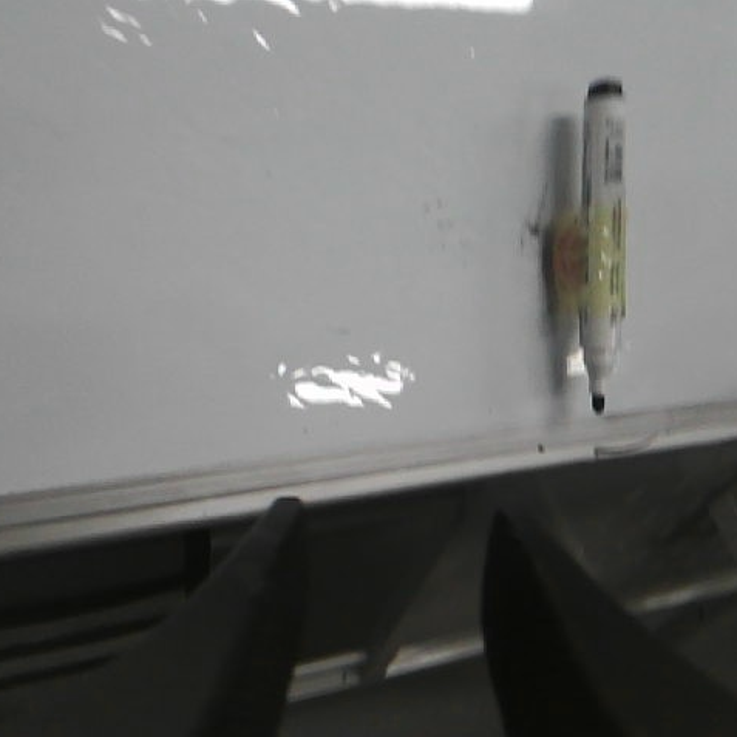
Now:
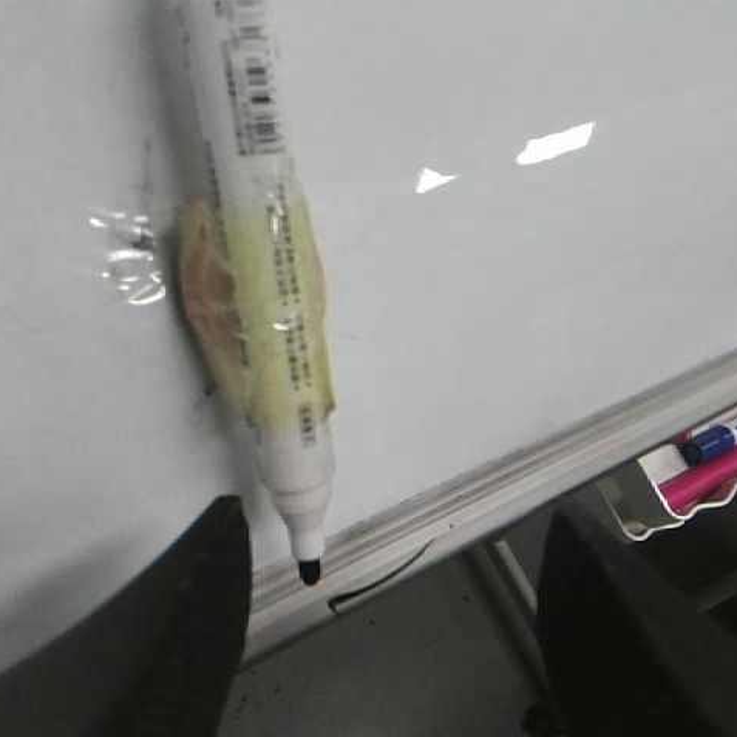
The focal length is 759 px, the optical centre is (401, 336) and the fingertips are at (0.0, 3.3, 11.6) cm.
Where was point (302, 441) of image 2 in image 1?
[610, 322]
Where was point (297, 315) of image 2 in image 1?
[617, 261]
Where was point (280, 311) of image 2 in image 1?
[610, 257]
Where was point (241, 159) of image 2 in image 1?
[605, 186]
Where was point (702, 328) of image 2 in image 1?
out of view
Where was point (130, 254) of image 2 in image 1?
[529, 234]
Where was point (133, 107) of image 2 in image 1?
[544, 167]
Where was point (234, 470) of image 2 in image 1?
[553, 357]
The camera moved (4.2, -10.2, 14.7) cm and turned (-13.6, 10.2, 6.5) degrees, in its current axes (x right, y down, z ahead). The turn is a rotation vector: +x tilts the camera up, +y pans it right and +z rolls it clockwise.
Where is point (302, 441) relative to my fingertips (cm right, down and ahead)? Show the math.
Match in image 1: (610, 322)
Lens distortion: small
Corrected for the turn = (610, 322) rotated by (13.6, -10.2, -6.5) degrees = (461, 124)
Shift in y = 124 − 441 = -317 px
Pixels from centre = 124 − 336 = -212 px
Depth = (focal length × move down − pixels from centre × move ahead) ÷ shift = (759 × (-10.2) − (-212) × 14.7) ÷ (-317) = (-7741.8 − (-3116.4)) ÷ (-317) = -4625.4 ÷ (-317) = 14.6 cm
Right of the camera = (x − centre x) × depth ÷ focal length = (302 − 401) × 14.6 ÷ 759 = -1.9 cm
Down from the camera = (y − centre y) × depth ÷ focal length = (441 − 336) × 14.6 ÷ 759 = 2.0 cm
Offset = (right, down, depth) − fingertips = (-1.9, 2.0, 14.6) − (0.0, 3.3, 11.6) = (-1.9, -1.3, 3.0) cm
Between the fingers? no
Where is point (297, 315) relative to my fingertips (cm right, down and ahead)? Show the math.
Match in image 1: (617, 261)
Lens distortion: small
Corrected for the turn = (617, 261) rotated by (13.6, -10.2, -6.5) degrees = (464, 59)
Shift in y = 59 − 315 = -256 px
Pixels from centre = 59 − 336 = -277 px
Depth = (focal length × move down − pixels from centre × move ahead) ÷ shift = (759 × (-10.2) − (-277) × 14.7) ÷ (-256) = (-7741.8 − (-4071.9)) ÷ (-256) = -3669.9 ÷ (-256) = 14.3 cm
Right of the camera = (x − centre x) × depth ÷ focal length = (297 − 401) × 14.3 ÷ 759 = -2.0 cm
Down from the camera = (y − centre y) × depth ÷ focal length = (315 − 336) × 14.3 ÷ 759 = -0.4 cm
Offset = (right, down, depth) − fingertips = (-2.0, -0.4, 14.3) − (0.0, 3.3, 11.6) = (-2.0, -3.7, 2.7) cm
Between the fingers? no
